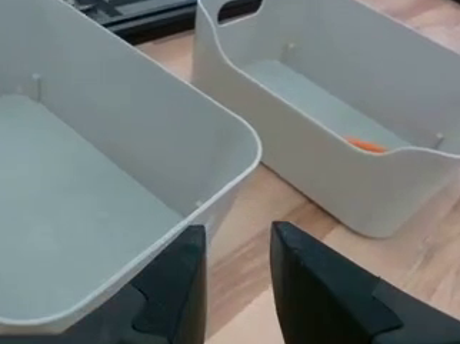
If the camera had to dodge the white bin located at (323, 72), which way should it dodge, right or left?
left

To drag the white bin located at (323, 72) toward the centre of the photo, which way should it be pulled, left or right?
left

